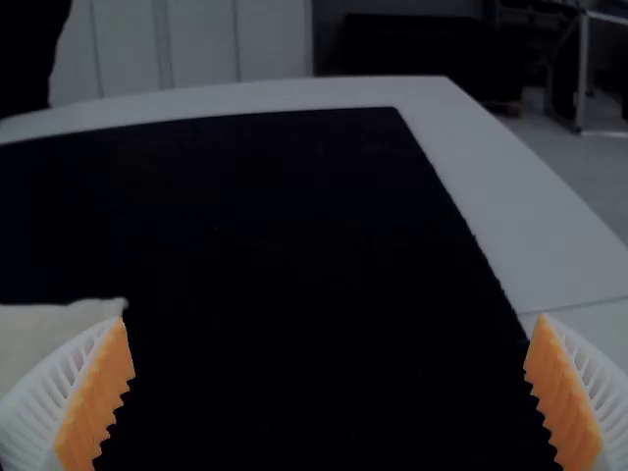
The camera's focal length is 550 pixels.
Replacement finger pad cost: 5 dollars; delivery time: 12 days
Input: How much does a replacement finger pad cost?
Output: 5 dollars
Input: Quick one: depth of the spot at (515,293)? [centimetres] Roughly is fine.
Output: approximately 45 centimetres
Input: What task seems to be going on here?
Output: Possibly handling a white cloth
Input: Find the distance between the spot at (378,154) and the camera. [centimetres] Roughly is fine.
Output: approximately 69 centimetres
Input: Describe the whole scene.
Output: A gripper with two white fingers and ridged orange pads is open over a pale table with a large black surface on it. Something white that looks like cloth lies at the left edge, partly behind a finger. The dim background has pale panels, a dark boxy shape and metal legs standing on a grey floor.
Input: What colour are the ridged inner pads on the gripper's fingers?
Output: Orange
